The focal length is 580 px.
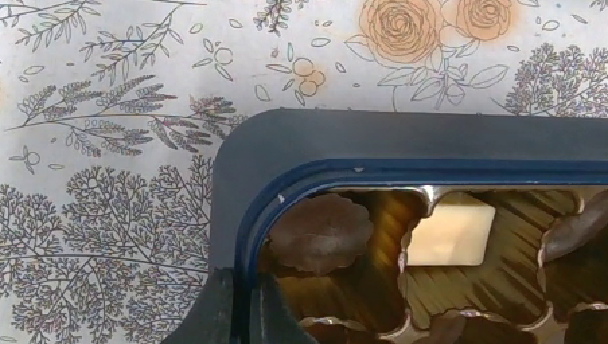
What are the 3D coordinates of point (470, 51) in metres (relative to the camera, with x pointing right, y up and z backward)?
(0.077, 0.056, -0.285)

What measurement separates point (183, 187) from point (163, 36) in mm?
69

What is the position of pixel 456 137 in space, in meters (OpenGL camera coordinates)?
(0.042, 0.009, -0.166)

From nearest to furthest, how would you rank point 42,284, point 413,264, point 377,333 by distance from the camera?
1. point 377,333
2. point 413,264
3. point 42,284

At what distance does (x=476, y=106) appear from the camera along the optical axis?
0.283 metres

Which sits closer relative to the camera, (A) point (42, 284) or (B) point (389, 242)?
(B) point (389, 242)

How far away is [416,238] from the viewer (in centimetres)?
18.7

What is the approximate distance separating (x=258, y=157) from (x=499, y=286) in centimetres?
8.8

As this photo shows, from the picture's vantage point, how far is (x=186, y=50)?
26.3cm

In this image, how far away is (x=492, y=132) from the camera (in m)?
0.180

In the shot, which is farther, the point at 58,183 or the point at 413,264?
the point at 58,183

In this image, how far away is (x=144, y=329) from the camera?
250 mm

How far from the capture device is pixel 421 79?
28.0cm

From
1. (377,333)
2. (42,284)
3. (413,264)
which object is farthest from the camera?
(42,284)

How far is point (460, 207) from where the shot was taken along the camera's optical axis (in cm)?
18.6

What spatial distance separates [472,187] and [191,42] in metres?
0.166

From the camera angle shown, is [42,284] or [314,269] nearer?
[314,269]

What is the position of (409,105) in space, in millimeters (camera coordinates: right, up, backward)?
(48, 31, -278)

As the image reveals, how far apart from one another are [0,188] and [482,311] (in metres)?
0.203

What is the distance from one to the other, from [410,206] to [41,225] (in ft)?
0.564

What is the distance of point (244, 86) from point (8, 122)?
10.6cm

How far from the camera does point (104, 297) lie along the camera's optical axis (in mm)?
249

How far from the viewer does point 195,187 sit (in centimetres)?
25.8
